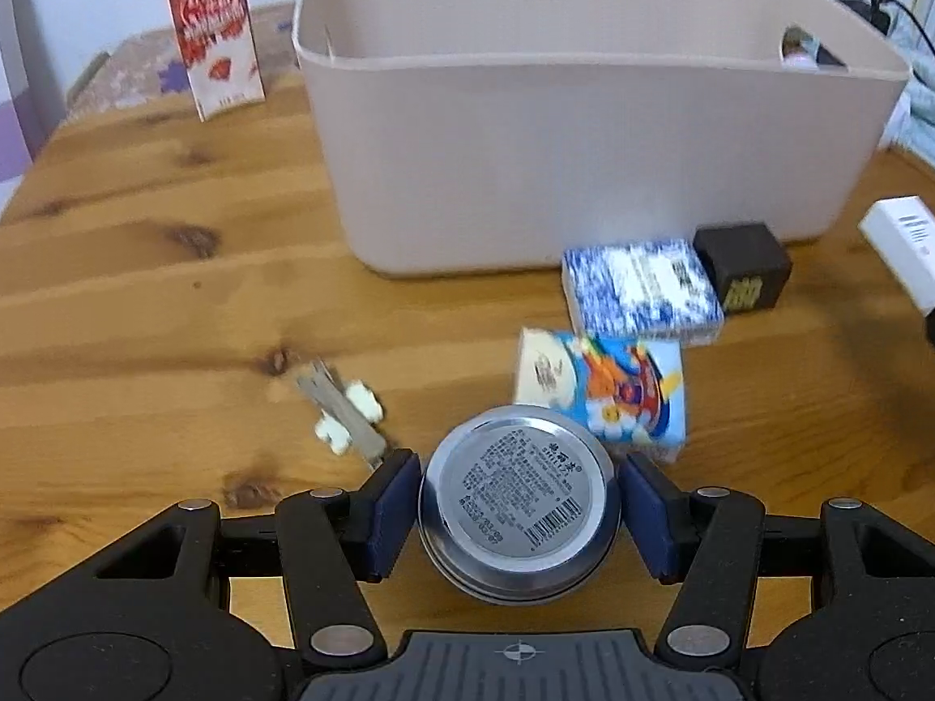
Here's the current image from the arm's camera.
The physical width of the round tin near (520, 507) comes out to 0.046 meters.
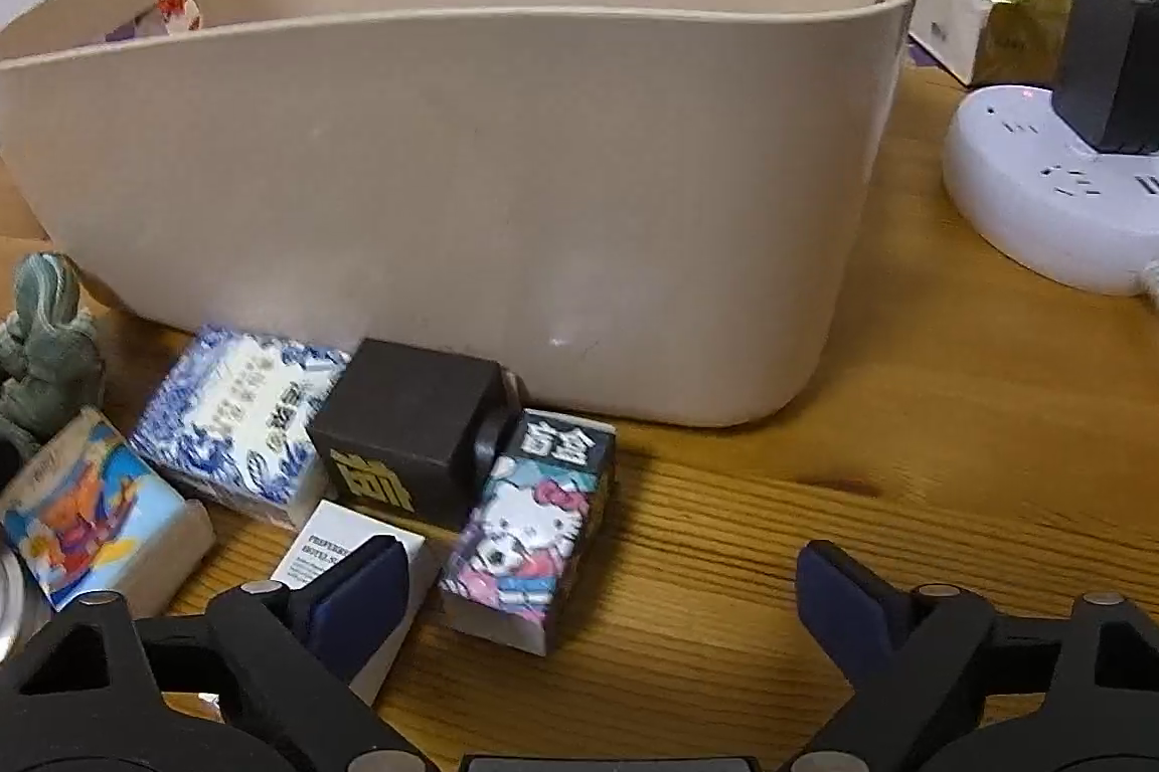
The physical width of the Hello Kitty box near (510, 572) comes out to 0.025 meters.
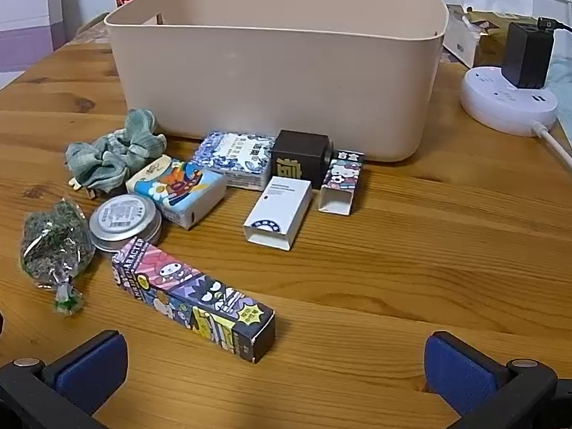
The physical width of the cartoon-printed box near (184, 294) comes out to 0.033 meters.
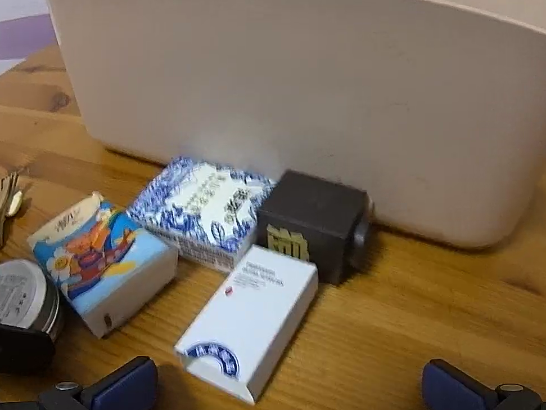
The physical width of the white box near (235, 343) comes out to 0.034 meters.
